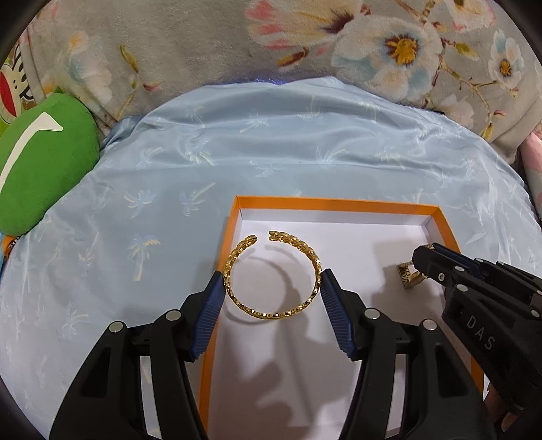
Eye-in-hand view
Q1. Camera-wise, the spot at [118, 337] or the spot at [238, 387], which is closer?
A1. The spot at [118, 337]

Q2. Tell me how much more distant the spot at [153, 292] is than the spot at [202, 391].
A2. About 0.067 m

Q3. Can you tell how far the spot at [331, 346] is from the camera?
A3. About 0.123 m

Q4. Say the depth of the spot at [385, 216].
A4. About 0.180 m

